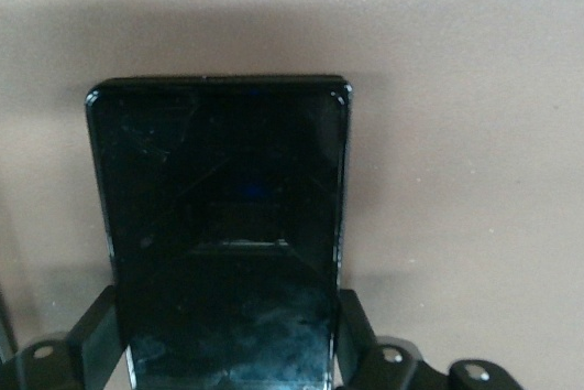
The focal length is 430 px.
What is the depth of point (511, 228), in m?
0.14
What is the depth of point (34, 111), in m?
0.12
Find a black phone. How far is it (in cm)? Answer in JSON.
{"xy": [221, 170], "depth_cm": 12.0}
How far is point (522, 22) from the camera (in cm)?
11.8
